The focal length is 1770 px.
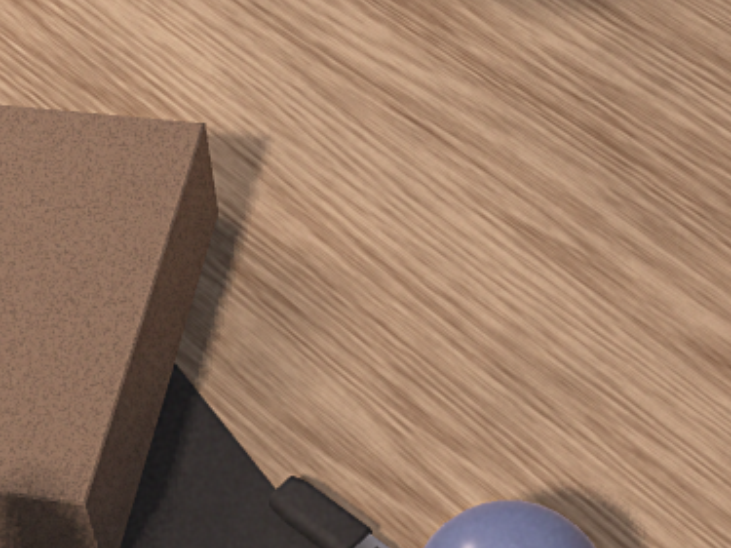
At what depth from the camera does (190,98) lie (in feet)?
2.418

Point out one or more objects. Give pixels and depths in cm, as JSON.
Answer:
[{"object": "USB stick", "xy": [330, 527], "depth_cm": 58.6}]

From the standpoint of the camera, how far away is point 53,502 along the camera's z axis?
21.66 inches

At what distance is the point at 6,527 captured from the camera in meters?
0.568

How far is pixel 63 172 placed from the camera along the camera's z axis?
2.104 ft

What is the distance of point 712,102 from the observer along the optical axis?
0.723m

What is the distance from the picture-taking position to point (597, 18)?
2.489ft
